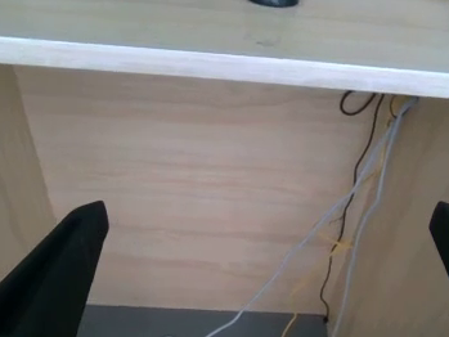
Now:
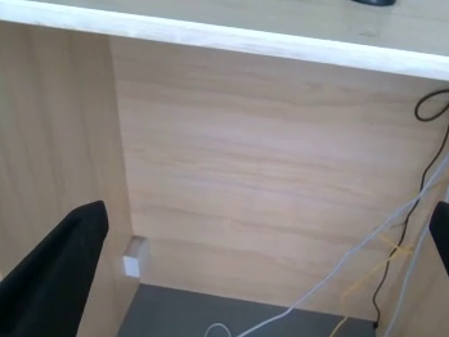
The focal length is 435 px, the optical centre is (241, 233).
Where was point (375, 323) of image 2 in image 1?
[324, 317]
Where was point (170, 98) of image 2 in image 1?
[85, 110]
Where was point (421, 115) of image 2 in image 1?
[346, 109]
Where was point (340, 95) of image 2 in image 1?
[264, 95]
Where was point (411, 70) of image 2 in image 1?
[312, 80]
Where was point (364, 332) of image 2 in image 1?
[315, 327]
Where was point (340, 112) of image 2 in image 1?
[266, 112]
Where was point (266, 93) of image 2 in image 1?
[188, 97]
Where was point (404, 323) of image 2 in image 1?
[352, 316]
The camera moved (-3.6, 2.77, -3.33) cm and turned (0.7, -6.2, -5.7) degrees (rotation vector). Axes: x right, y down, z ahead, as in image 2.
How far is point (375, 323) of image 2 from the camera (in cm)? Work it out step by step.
In image 1: (324, 317)
Lens distortion: small
Corrected for the turn = (324, 317) rotated by (-0.7, 6.2, 5.7) degrees = (365, 335)
Disparity in y = 335 − 323 = 12 px
Pixels from centre = 335 − 233 = 102 px
Depth = (focal length × move down − pixels from centre × move ahead) / disparity = (435 × 2.77 − 102 × (-3.33)) / 12 = (1204.95 − (-339.66)) / 12 = 1544.61 / 12 = 128.7 cm
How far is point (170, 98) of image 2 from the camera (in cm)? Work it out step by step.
In image 1: (85, 110)
Lens distortion: small
Corrected for the turn = (85, 110) rotated by (-0.7, 6.2, 5.7) degrees = (149, 107)
Disparity in x = 149 − 170 = -21 px
Pixels from centre = 149 − 241 = -92 px
Depth = (focal length × move right − pixels from centre × move ahead) / disparity = (435 × (-3.6) − (-92) × (-3.33)) / (-21) = (-1566 − 306.36) / (-21) = -1872.36 / (-21) = 89.2 cm
